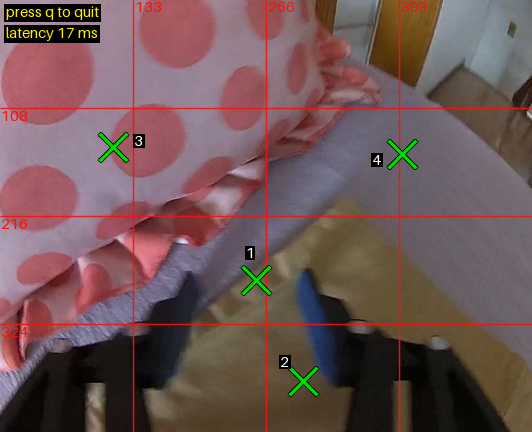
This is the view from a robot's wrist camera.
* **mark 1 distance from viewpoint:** 127 mm
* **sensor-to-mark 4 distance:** 191 mm
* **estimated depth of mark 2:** 102 mm
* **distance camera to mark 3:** 79 mm
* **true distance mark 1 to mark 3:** 87 mm
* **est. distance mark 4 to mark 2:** 177 mm
